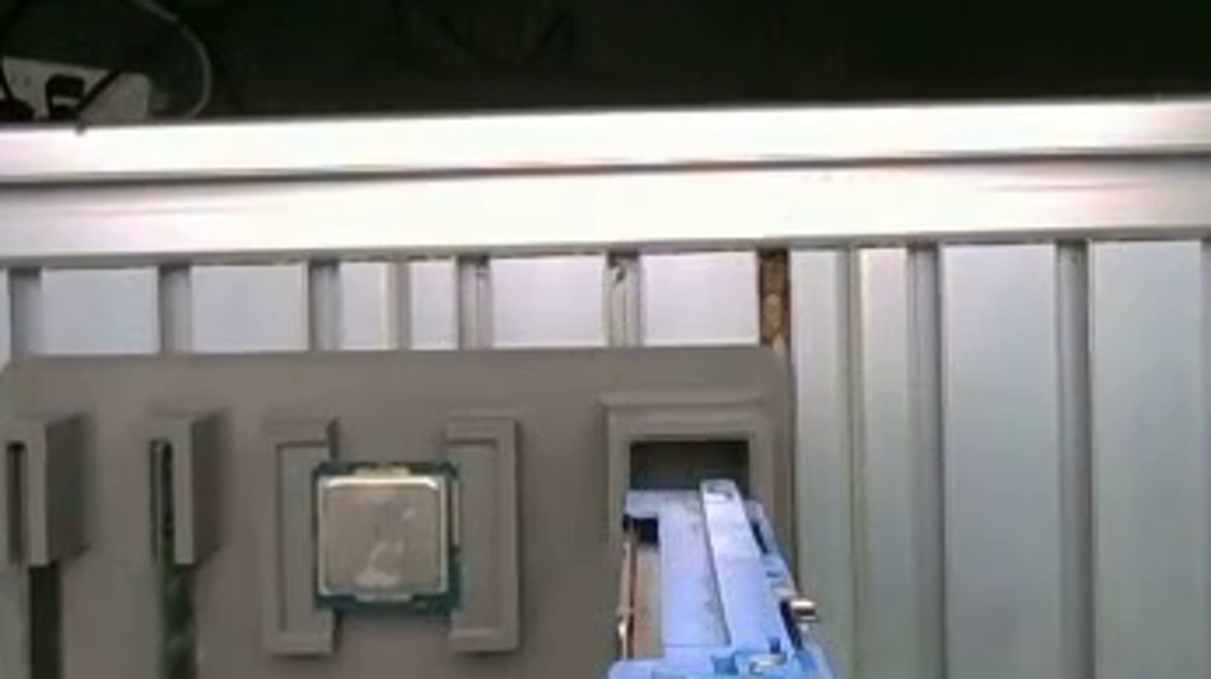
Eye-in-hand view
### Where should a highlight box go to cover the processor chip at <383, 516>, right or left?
left

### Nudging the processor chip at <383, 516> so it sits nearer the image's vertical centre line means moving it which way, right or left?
right

